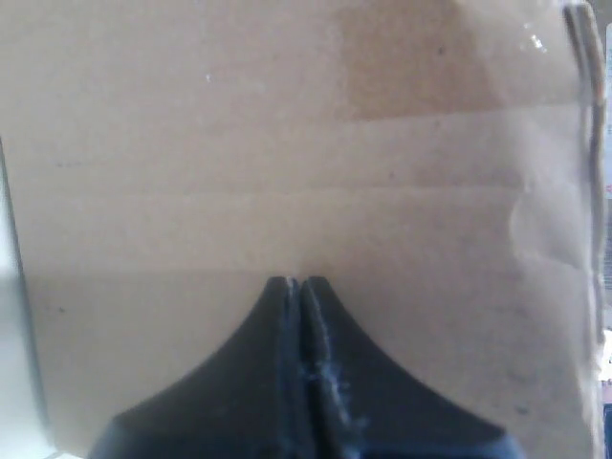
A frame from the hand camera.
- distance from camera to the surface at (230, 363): 7.5 cm
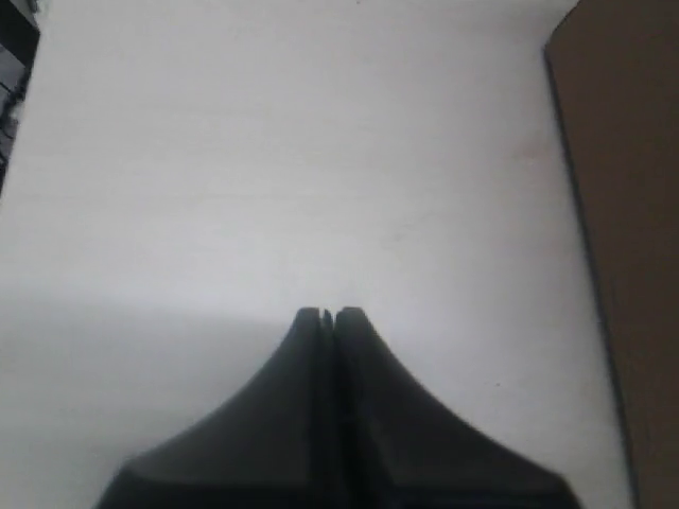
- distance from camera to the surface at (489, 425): 23.5 cm
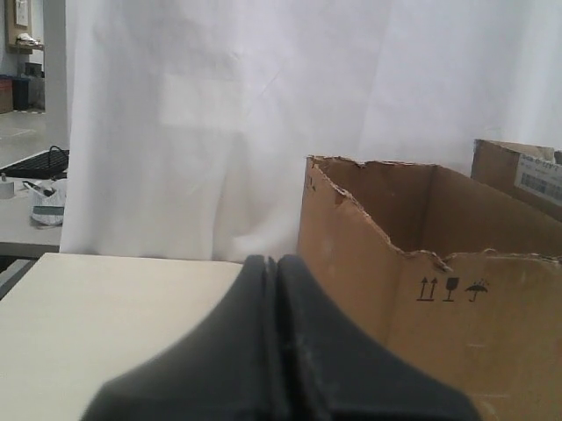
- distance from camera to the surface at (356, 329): 7.9 cm
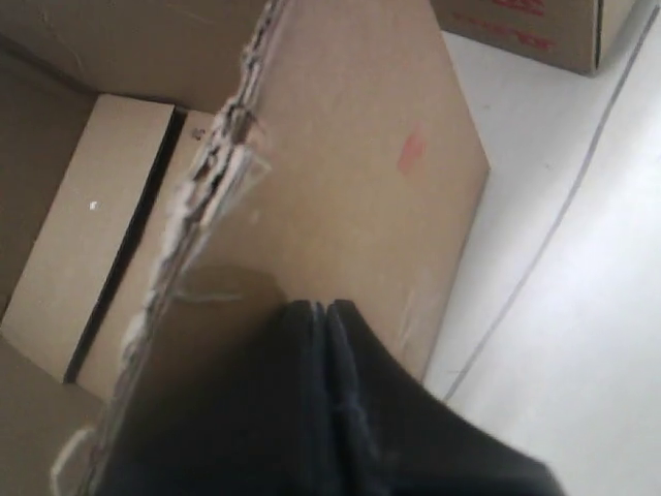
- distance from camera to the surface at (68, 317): 36.0 cm
